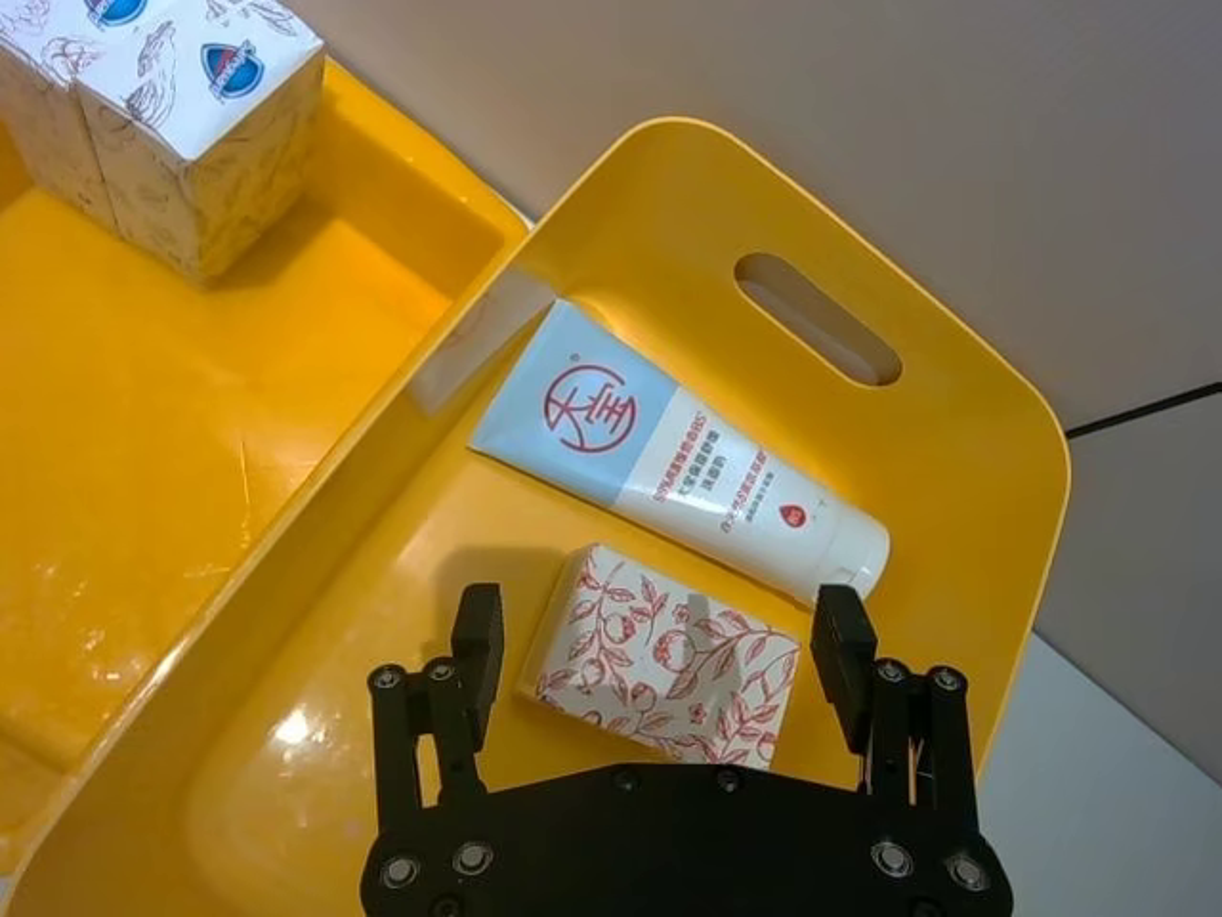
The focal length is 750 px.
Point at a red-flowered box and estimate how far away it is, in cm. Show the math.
Pixel: (659, 660)
Endpoints: (635, 740), (702, 594)
Apparent size = sqrt((702 - 635)**2 + (740 - 594)**2) = 161 px
True size ~ 6.0 cm
Distance from the camera = focal length * true size / apparent size = 750 * 6.0 / 161 = 28.0 cm
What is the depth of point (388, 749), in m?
0.133
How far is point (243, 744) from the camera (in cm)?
26.6
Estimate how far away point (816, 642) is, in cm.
16.7
